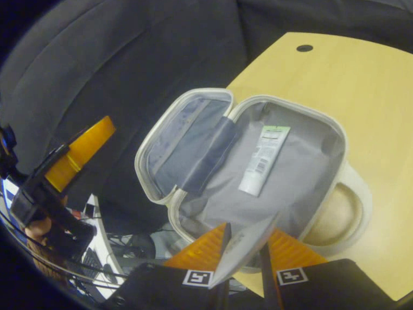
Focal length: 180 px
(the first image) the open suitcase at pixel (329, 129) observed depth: 20 centimeters
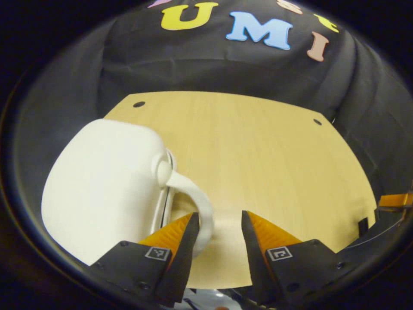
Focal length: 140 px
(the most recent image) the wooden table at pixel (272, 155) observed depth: 42 centimeters
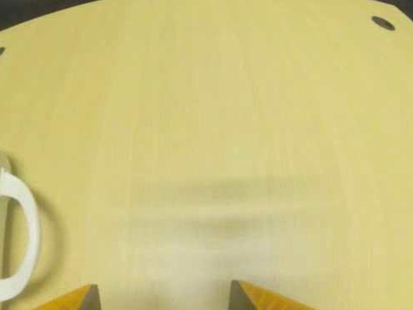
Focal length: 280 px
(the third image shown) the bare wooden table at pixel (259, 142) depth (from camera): 28 centimeters
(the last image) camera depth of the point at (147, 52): 37 centimeters
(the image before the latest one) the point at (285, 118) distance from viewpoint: 59 centimeters
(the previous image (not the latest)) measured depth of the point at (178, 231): 11 centimeters
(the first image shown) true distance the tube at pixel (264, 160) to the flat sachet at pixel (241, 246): 20 centimeters
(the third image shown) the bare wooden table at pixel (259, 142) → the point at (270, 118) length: 4 centimeters
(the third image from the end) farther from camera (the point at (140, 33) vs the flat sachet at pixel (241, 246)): the point at (140, 33)
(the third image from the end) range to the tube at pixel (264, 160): 28 centimeters
